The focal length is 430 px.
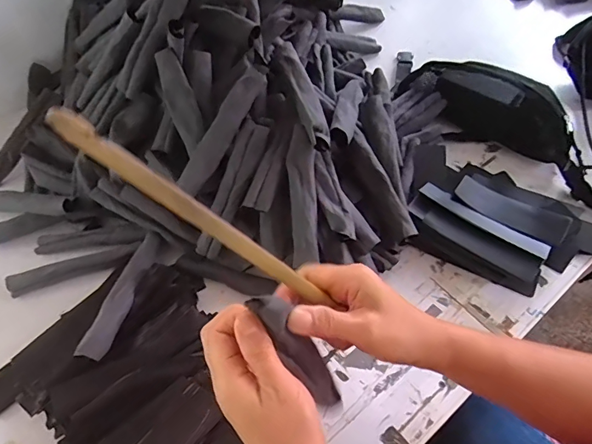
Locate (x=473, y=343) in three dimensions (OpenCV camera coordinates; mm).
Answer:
(144, 98, 347)

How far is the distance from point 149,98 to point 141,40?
86 millimetres

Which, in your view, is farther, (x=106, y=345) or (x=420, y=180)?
(x=420, y=180)

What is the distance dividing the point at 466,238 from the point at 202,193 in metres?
0.356

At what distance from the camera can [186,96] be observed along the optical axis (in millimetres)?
548

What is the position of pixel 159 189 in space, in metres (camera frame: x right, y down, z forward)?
(-0.083, -0.020, 0.260)

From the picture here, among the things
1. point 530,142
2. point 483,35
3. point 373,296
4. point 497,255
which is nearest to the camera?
point 373,296

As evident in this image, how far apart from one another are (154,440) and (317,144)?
0.371m

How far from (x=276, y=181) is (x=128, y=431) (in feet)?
1.065

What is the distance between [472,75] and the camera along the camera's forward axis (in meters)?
0.688

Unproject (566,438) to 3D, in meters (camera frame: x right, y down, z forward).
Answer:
(0.230, 0.184, 0.365)

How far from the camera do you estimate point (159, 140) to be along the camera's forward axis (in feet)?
1.943

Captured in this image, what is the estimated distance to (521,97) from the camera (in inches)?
25.87

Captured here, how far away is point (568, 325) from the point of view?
132.5 cm

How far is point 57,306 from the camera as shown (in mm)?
596

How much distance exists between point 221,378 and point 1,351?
1.406ft

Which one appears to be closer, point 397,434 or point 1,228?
point 397,434

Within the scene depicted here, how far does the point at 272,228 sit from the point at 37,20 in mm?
590

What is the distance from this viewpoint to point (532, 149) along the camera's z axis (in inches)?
27.03

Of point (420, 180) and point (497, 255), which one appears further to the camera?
point (420, 180)

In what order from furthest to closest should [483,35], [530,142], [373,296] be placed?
[483,35], [530,142], [373,296]

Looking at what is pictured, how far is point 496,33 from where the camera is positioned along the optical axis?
105.5 cm

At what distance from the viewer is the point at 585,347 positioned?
1.309m
